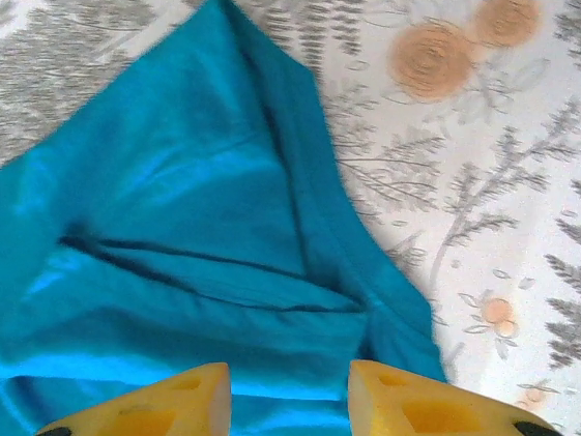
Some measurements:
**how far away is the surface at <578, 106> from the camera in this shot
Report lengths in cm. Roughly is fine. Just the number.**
20

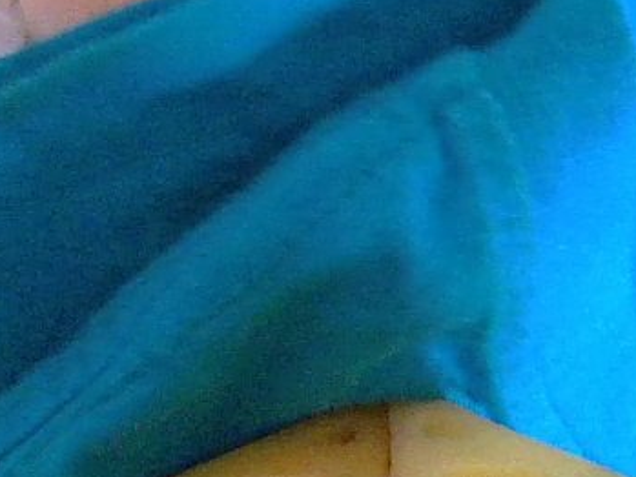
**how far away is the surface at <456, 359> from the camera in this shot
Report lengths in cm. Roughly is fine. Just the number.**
9

